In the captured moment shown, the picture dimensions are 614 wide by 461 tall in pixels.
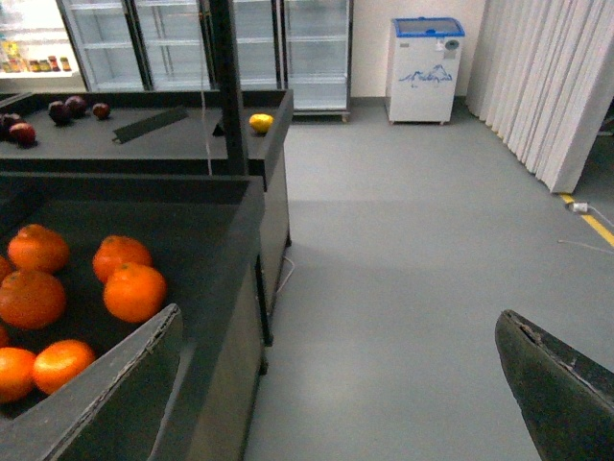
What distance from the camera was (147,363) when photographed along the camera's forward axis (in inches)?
3.15

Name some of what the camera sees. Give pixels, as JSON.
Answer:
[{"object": "yellow fruit", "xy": [260, 123]}]

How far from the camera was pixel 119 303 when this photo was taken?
0.630m

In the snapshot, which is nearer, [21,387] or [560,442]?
[560,442]

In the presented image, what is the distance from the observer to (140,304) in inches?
25.00

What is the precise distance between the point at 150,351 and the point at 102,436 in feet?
0.058

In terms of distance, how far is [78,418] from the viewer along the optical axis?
0.062 m

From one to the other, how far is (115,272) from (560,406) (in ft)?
2.309

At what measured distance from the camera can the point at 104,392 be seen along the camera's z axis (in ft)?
0.223

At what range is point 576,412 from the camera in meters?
0.073

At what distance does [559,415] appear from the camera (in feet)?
0.254

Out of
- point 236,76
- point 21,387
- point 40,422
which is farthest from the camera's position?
point 236,76

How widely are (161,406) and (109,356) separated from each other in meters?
0.019

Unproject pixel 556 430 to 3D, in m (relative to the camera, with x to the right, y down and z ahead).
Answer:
(0.052, 0.041, 0.078)

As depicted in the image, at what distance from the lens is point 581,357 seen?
0.259 ft

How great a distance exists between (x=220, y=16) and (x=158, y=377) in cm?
86.2

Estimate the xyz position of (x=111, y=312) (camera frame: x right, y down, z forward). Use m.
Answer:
(-0.332, 0.132, 0.645)

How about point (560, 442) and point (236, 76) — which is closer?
point (560, 442)
